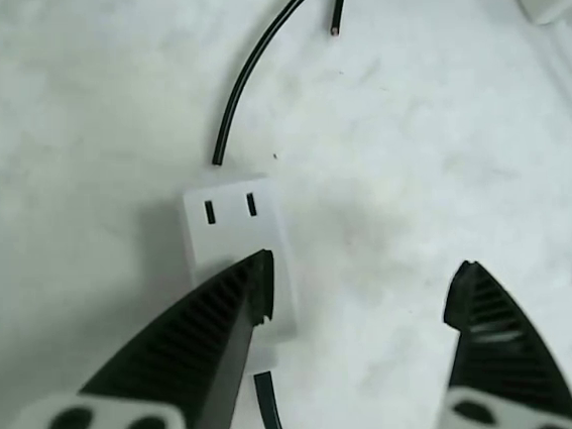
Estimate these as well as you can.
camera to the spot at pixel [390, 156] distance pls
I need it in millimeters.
Approximately 167mm
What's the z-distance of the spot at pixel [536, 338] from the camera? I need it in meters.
Approximately 0.094m
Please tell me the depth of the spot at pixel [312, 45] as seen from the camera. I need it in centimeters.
Approximately 17.2cm
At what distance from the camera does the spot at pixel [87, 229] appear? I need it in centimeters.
Approximately 14.6cm
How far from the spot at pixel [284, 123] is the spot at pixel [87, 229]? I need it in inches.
Approximately 3.0in
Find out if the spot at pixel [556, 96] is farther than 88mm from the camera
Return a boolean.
True
